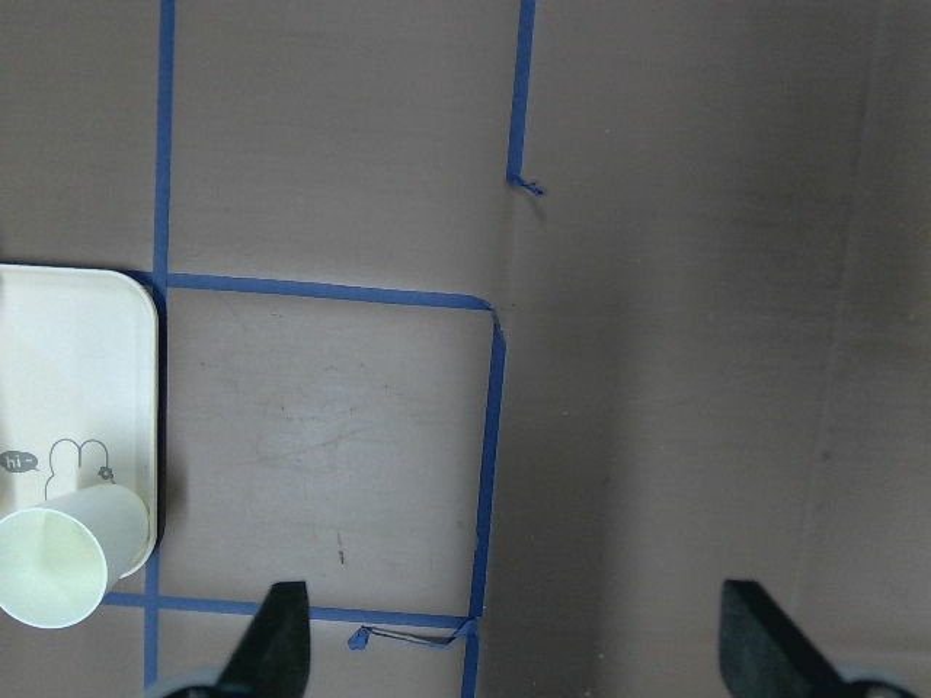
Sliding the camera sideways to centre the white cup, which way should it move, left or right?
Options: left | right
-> left
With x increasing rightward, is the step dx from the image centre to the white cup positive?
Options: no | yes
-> no
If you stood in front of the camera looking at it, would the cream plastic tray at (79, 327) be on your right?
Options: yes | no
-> yes
